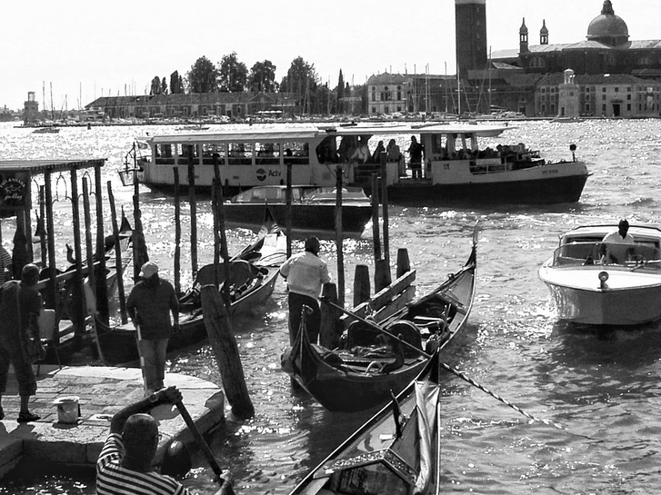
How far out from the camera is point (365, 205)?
31550 mm

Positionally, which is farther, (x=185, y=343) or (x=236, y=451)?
(x=185, y=343)

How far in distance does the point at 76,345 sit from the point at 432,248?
1694cm

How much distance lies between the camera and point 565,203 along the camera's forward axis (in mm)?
40780

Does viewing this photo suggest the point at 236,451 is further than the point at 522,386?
No

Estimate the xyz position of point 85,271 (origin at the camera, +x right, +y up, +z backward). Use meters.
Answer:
(-3.09, -0.30, -15.25)

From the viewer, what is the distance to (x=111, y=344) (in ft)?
47.4

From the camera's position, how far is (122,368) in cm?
1308

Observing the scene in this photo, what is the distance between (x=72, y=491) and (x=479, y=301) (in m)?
12.7

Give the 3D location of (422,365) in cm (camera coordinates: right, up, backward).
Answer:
(91, -117, -1187)

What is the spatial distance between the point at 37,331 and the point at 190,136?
26.9 meters

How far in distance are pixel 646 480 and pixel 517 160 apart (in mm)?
29760

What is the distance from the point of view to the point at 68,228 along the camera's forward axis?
40540mm

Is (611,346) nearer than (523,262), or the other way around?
(611,346)

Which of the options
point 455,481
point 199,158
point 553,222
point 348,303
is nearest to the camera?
point 455,481

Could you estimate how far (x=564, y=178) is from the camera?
3898 centimetres

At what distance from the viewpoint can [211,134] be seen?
123 feet

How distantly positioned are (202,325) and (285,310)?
10.9ft

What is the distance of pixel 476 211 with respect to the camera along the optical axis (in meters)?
39.1

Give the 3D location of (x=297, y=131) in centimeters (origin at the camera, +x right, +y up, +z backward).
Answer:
(-100, 354, -3712)

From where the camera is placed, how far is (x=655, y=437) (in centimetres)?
1186

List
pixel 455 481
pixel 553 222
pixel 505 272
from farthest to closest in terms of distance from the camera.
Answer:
pixel 553 222 → pixel 505 272 → pixel 455 481

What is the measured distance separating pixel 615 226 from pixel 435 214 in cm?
2026
